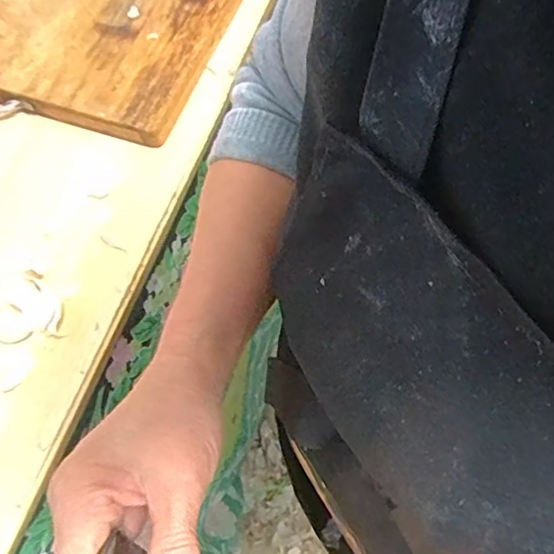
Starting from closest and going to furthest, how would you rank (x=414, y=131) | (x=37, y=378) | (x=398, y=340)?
(x=414, y=131), (x=398, y=340), (x=37, y=378)

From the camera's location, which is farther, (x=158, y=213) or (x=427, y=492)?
(x=158, y=213)

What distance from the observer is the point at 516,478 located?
0.583ft

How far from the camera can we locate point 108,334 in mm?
460

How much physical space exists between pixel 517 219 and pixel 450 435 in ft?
0.27

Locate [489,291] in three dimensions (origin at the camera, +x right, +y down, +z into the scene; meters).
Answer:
(0.066, 0.005, 0.168)

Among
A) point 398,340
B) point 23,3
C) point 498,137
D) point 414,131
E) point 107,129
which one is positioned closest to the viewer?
point 498,137

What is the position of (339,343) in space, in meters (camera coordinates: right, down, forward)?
(0.027, 0.027, 0.229)

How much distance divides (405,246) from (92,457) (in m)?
0.16

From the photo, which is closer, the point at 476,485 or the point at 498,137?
the point at 498,137

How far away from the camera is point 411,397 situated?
0.20 meters

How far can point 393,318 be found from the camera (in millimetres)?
200

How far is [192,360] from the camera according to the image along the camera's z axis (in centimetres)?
28.7

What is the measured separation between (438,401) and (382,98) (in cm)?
10.4

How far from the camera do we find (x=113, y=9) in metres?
0.55

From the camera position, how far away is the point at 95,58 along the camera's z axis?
21.06 inches

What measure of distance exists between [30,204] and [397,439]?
41.4 centimetres

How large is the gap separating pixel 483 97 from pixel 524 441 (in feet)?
0.36

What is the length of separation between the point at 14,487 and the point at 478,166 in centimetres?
40.0

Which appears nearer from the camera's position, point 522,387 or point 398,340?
point 522,387

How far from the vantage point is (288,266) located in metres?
0.26

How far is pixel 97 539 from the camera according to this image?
0.781 feet

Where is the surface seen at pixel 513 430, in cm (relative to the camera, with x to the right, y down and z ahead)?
(7.7, 5.0, 17.7)
